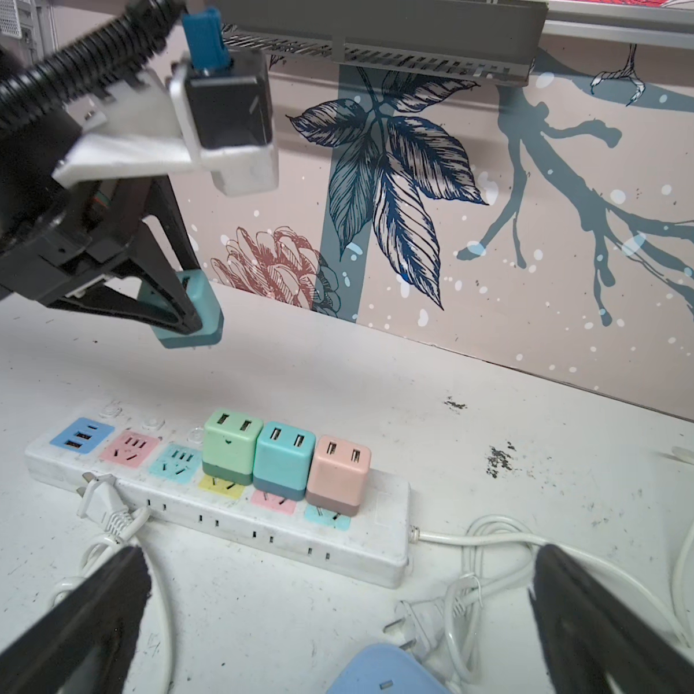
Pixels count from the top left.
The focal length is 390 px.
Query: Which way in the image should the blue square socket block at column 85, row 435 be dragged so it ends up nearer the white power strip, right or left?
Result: right
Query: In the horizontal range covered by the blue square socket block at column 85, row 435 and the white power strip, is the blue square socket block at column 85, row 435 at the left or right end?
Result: left
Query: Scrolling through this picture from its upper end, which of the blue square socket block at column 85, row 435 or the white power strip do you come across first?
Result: the blue square socket block
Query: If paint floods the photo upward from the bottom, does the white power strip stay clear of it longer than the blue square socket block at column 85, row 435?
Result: no
